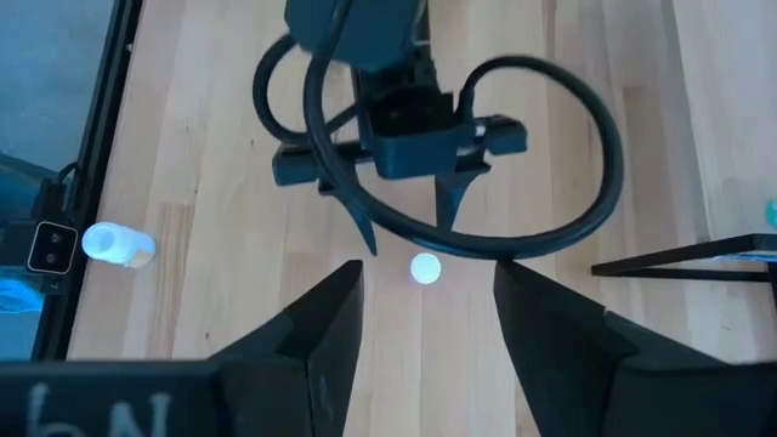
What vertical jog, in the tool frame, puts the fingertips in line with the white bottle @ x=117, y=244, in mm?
down by 85
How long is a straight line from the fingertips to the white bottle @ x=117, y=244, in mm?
330
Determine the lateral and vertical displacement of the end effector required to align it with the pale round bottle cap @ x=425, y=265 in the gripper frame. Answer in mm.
right by 21, down by 106
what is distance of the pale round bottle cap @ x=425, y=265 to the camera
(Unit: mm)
342
